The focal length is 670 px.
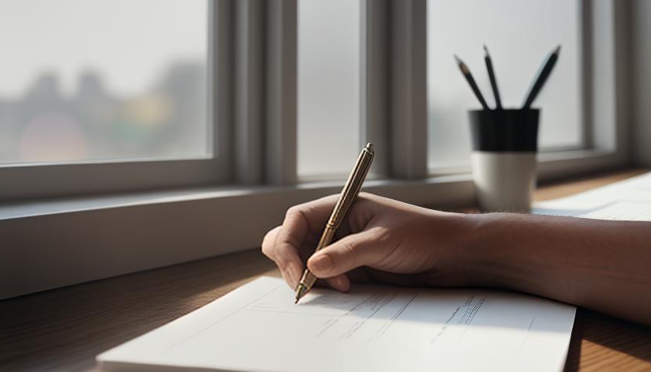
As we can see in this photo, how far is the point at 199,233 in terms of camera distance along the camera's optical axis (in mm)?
903

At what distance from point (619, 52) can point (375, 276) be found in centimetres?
187

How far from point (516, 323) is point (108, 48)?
2.21 ft

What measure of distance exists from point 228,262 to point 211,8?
0.45m

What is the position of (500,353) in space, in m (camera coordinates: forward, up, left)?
(0.49, -0.12, -0.12)

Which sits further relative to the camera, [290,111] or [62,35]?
[290,111]

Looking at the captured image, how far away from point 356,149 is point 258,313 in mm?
806

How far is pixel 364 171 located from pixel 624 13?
6.46 ft

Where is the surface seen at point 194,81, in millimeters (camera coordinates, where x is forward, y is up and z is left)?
(1078, 171, 216)

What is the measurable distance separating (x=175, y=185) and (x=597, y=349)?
0.66 m

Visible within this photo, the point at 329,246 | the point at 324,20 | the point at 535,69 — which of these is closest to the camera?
the point at 329,246

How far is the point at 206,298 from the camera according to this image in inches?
27.1

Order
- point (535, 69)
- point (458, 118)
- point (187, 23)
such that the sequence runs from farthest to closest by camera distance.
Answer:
point (535, 69) → point (458, 118) → point (187, 23)

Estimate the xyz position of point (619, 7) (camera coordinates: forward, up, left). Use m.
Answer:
(2.27, 0.59, -0.95)

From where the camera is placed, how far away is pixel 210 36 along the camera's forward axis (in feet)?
3.60

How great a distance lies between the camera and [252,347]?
50 cm

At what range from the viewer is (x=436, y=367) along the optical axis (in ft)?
1.52

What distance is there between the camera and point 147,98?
1.01 m

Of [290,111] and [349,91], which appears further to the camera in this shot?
[349,91]

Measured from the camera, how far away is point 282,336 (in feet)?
1.72

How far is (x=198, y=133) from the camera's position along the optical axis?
1.10 metres

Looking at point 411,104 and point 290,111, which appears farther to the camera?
point 411,104

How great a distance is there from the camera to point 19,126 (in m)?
0.84
